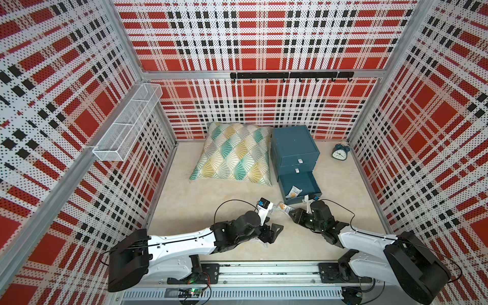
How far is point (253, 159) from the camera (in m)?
0.95
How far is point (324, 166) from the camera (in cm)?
111.8
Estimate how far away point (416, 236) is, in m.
0.77
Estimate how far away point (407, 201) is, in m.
0.82
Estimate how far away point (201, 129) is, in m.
1.24
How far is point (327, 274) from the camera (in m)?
0.74
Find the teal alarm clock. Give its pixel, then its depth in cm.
(340, 151), 109.8 cm
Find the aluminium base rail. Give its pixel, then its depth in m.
(294, 283), 0.732 m
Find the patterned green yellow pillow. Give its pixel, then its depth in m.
(233, 151), 0.962 m
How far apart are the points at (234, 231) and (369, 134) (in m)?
0.97
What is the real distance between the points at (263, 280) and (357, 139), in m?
1.00
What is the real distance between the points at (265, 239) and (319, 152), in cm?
46.7
